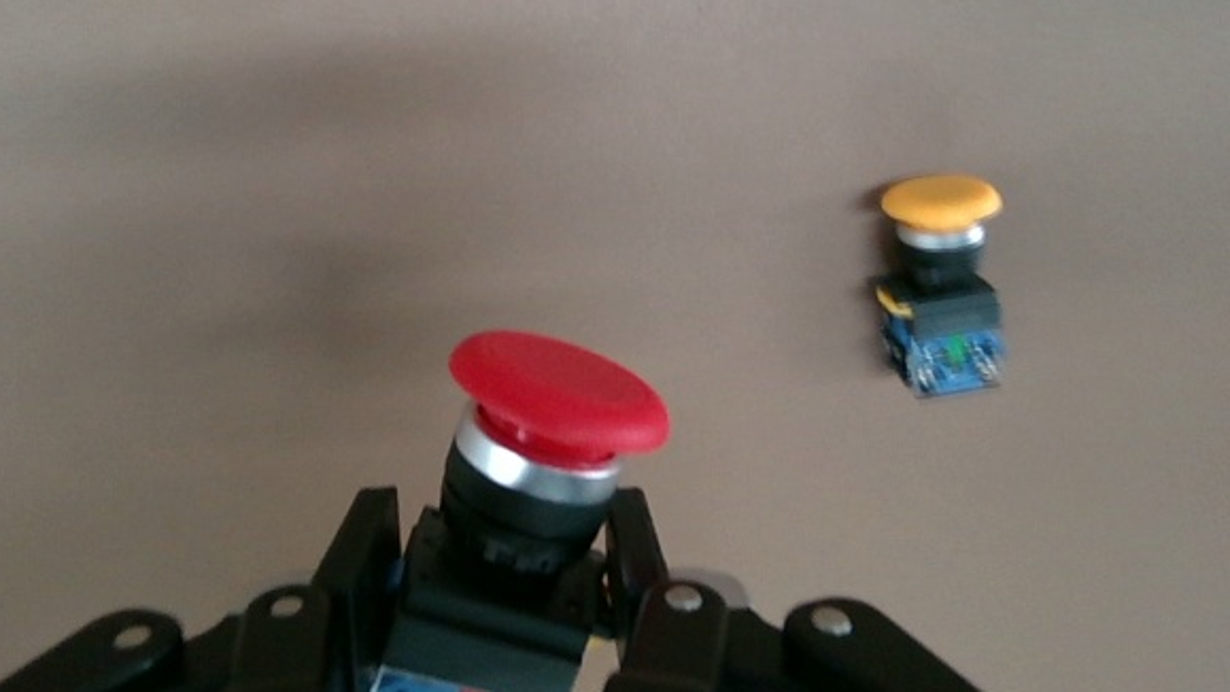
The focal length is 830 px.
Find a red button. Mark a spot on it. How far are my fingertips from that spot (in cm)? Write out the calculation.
Where the fingertips would meet: pixel (501, 529), depth ~ 16.4 cm
Red button: pixel (561, 406), depth ~ 12.7 cm
Ahead = object depth - fingertip depth = 12.7 - 16.4 = -3.7 cm
Right of the fingertips ~ 1.2 cm
Down from the fingertips ~ -3.2 cm
Straight-line distance = sqrt(ahead**2 + right**2 + down**2) = sqrt((-3.7)**2 + 1.2**2 + (-3.2)**2) = 5.0 cm
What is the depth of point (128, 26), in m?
0.28
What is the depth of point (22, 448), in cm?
32.4
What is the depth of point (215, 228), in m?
0.30
